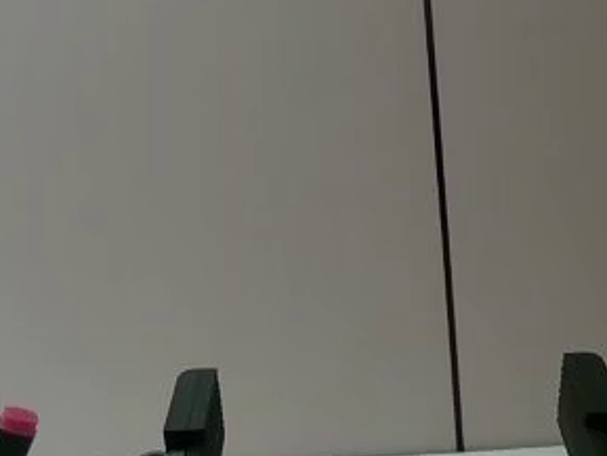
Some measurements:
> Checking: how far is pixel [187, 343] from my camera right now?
0.520m
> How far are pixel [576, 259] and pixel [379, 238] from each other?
0.116m
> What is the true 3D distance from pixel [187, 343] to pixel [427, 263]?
0.154m
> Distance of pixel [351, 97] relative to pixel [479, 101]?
0.072m
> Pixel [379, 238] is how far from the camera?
0.487m
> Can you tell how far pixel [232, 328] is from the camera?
0.514m
